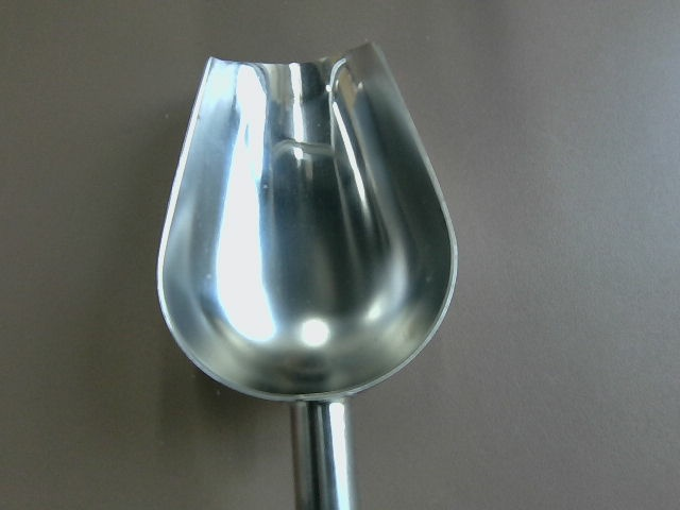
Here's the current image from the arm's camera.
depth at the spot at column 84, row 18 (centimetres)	22.8
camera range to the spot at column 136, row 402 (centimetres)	19.2
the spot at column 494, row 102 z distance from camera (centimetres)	21.4
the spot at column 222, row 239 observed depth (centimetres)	17.8
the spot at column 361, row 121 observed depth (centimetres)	18.9
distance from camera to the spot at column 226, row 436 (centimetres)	18.9
